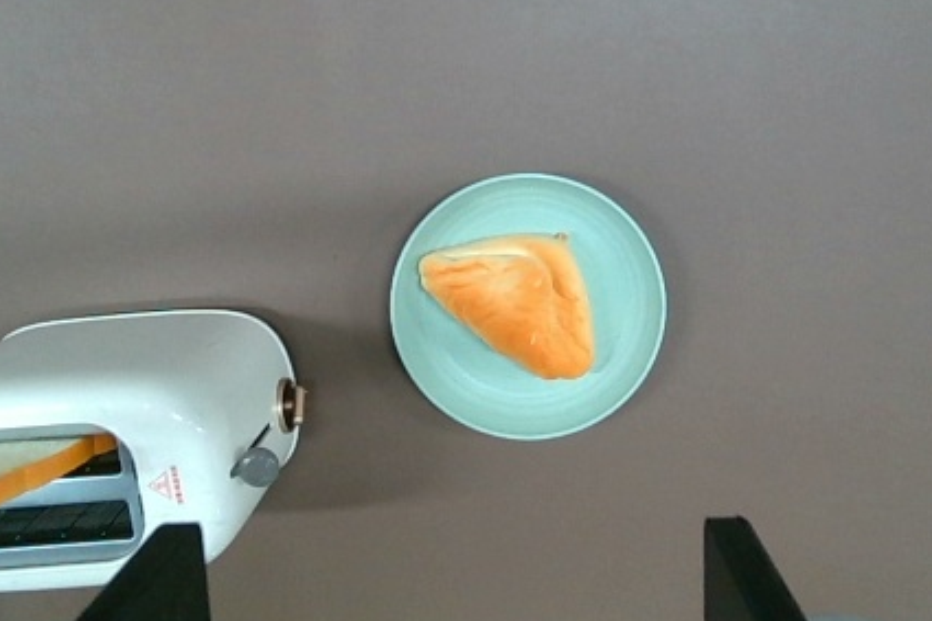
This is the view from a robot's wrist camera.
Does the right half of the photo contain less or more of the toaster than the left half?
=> less
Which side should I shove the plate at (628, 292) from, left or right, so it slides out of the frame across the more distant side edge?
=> right
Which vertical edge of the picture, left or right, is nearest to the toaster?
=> left
